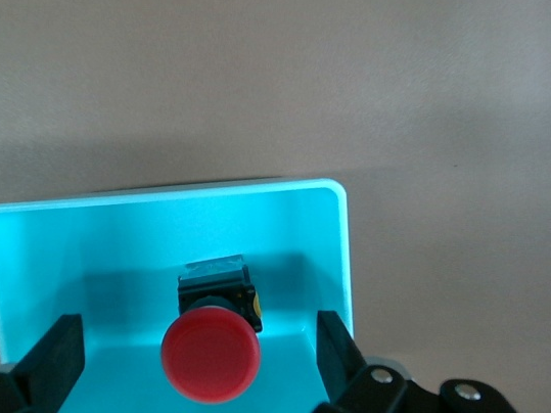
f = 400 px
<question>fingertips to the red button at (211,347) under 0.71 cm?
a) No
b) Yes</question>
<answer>a</answer>
